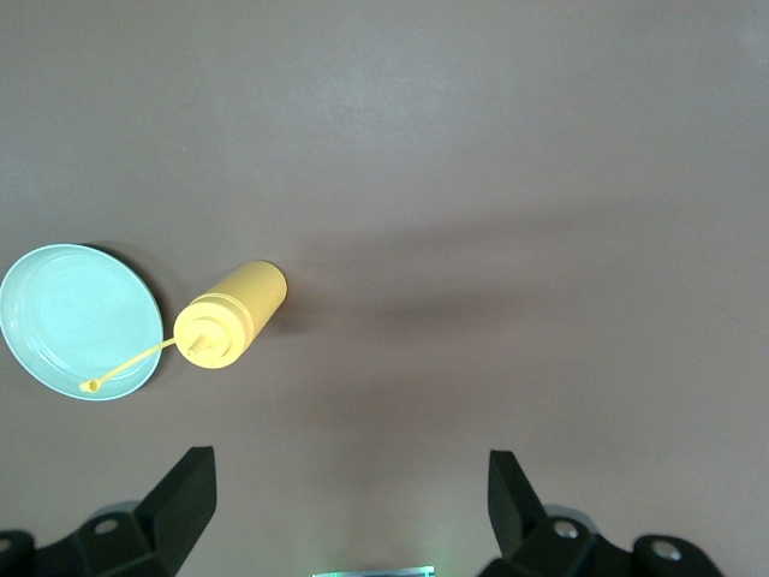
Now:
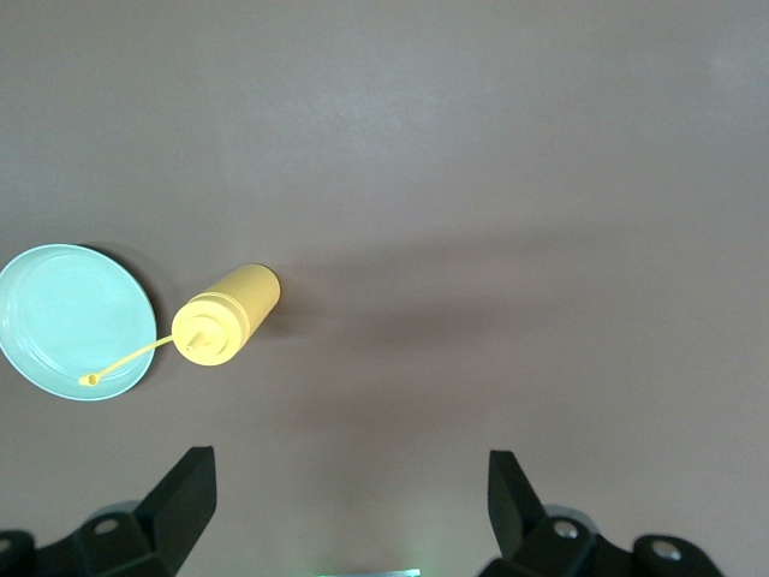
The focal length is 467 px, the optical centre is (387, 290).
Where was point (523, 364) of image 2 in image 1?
[538, 360]
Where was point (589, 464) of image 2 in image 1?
[607, 461]
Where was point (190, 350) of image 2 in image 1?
[191, 354]
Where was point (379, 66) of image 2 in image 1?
[383, 52]
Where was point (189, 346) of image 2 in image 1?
[190, 351]
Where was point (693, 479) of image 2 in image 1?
[717, 476]
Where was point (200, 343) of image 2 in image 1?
[202, 346]
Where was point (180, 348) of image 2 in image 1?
[182, 351]
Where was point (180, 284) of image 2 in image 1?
[186, 282]
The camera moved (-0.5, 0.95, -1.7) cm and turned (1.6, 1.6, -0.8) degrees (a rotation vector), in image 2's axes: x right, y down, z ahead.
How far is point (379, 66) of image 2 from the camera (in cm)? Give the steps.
Match in image 1: (383, 52)
Lens distortion: small
Corrected for the turn = (383, 52) rotated by (-1.6, -1.6, 0.8) degrees = (373, 68)
Shift in x = 373 - 379 = -6 px, too small to triangulate
Depth ≈ 50.1 cm
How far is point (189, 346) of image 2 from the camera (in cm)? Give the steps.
Match in image 1: (190, 351)
Lens distortion: small
Corrected for the turn = (190, 351) rotated by (-1.6, -1.6, 0.8) degrees = (173, 362)
Shift in x = 173 - 189 = -16 px
Pixels from centre = 173 - 387 = -214 px
Depth = (focal length * move right - pixels from centre * move ahead) / shift = (467 * (-0.5) - (-214) * (-1.7)) / (-16) = (-233.5 - 363.8) / (-16) = -597.3 / (-16) = 37.3 cm
